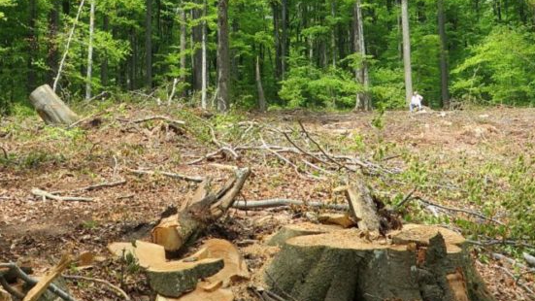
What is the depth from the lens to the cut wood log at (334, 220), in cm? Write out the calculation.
Edges: (317, 220), (355, 220)
Real size across the line of sight ≈ 34.0 cm
Size in the image = 355 − 317 = 38 px
Focal length ≈ 450 px
Distance from the camera = focal length × real size ÷ size in the image = 450 × 34.0 ÷ 38 = 402.6 cm
